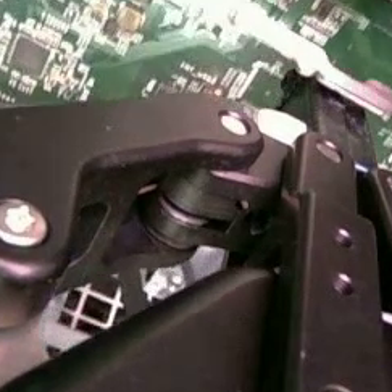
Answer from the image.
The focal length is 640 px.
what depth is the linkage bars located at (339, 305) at Along the camera's viewing axis, the linkage bars located at (339, 305) is 8.1 cm out.
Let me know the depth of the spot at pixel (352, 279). Looking through the camera, the spot at pixel (352, 279) is about 8.8 cm away.
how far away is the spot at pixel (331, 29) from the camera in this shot The spot at pixel (331, 29) is at a depth of 19.9 cm.
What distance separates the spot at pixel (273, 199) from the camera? The spot at pixel (273, 199) sits 11.8 cm from the camera.
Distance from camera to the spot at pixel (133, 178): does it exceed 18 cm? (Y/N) N
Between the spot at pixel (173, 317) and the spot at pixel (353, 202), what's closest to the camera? Of the spot at pixel (173, 317) and the spot at pixel (353, 202), the camera is closer to the spot at pixel (173, 317).
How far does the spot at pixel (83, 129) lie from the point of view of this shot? The z-distance from the camera to the spot at pixel (83, 129) is 9.7 cm.
